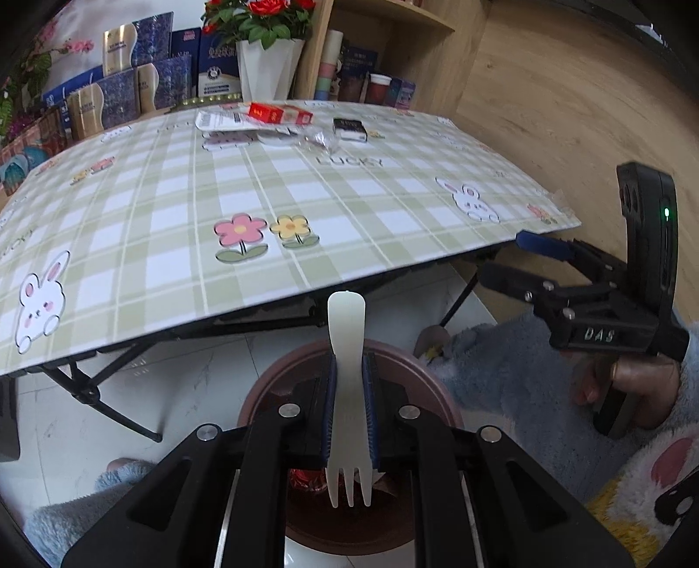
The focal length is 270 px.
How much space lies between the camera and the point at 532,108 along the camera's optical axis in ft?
1.657

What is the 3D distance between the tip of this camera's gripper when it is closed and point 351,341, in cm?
1.0

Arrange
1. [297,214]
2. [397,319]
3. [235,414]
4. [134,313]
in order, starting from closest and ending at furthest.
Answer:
1. [134,313]
2. [297,214]
3. [235,414]
4. [397,319]

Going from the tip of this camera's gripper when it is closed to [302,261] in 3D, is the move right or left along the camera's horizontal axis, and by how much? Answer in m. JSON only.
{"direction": "left", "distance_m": 0.031}

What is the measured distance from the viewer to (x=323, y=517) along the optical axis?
260 mm

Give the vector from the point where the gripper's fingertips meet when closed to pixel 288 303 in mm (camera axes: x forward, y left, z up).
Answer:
(37, 37, 27)

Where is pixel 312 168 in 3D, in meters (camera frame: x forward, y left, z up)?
(0.278, 0.040, 0.136)

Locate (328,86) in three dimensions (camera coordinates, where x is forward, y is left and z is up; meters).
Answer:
(0.591, 0.053, 0.567)

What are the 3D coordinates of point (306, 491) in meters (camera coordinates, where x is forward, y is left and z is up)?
(0.297, 0.057, -0.282)

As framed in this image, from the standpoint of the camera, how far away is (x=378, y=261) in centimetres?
19.9

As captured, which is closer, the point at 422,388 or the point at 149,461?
the point at 422,388

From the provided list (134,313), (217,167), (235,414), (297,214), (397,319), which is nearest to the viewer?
(134,313)

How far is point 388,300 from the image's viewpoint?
0.829m

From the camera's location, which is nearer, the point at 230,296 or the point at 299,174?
the point at 230,296

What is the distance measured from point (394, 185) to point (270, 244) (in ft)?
0.567

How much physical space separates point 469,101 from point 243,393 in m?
1.114

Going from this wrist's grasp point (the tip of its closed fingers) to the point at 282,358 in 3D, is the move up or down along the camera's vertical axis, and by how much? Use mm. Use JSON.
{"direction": "down", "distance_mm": 44}

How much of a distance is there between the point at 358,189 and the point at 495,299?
2.589ft

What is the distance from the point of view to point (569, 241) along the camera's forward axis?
17.8 centimetres

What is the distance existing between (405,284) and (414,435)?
0.844 metres

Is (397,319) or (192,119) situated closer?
(192,119)

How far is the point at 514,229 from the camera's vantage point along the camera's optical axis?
0.299m

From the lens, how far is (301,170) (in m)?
0.271

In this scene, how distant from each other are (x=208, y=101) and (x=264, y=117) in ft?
1.622

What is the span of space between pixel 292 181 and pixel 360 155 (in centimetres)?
12.8

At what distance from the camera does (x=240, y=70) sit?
472 mm

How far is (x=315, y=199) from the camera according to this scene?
237mm
